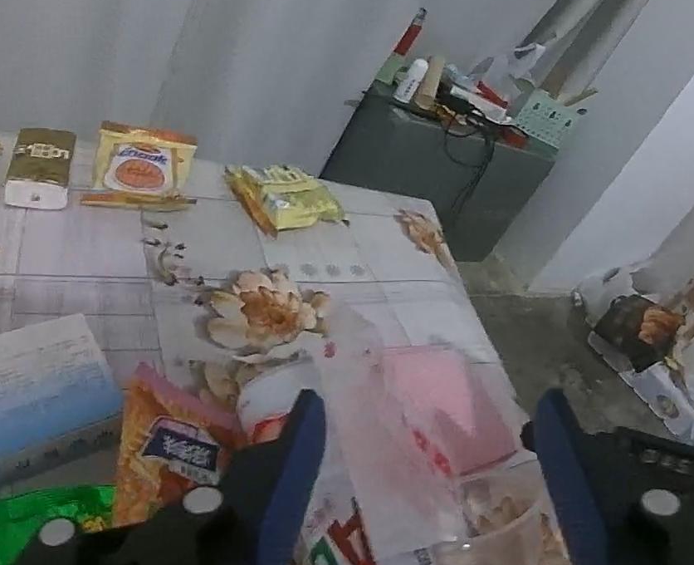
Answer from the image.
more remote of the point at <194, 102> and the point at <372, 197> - the point at <194, 102>
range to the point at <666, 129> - 114.4 cm
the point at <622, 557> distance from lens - 6.2 cm
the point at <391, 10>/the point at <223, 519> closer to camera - the point at <223, 519>
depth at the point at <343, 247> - 46.8 cm
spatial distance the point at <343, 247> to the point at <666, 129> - 116.0 cm
